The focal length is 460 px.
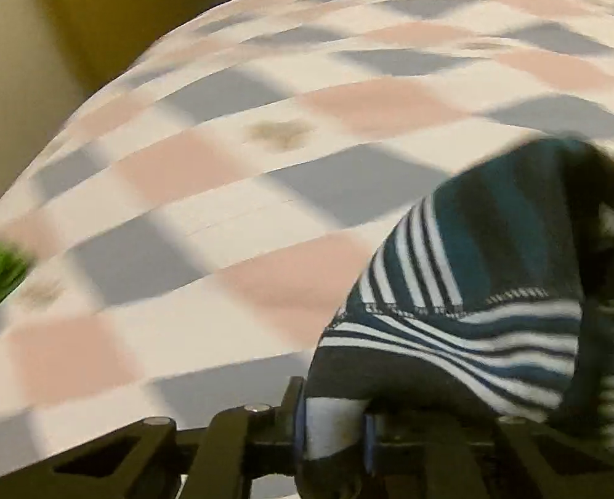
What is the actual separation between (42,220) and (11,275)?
109mm

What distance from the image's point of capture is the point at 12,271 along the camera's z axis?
537 mm

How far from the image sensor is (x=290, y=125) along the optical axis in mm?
567

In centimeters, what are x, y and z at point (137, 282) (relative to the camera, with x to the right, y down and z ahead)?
(-18.5, 3.4, 47.7)

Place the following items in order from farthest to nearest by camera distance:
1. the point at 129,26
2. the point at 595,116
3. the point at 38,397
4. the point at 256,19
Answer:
the point at 129,26, the point at 256,19, the point at 595,116, the point at 38,397

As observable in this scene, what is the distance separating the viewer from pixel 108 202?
0.572 metres

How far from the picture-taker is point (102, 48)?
170.4 cm

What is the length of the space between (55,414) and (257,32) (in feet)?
2.640

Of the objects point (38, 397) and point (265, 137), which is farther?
point (265, 137)

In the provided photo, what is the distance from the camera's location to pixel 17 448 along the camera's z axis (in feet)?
1.109

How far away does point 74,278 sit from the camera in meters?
0.510

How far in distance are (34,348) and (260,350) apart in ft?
0.887

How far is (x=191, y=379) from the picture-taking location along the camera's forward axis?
14.36 inches

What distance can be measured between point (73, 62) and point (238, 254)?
1722 millimetres

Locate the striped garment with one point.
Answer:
(471,314)

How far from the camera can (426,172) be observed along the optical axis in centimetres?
47.0

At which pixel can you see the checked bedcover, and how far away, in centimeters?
[231,178], 53.3 centimeters

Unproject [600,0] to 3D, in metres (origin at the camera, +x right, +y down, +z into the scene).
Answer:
(0.593, -0.531, 0.701)

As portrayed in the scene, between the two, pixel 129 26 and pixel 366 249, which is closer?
pixel 366 249
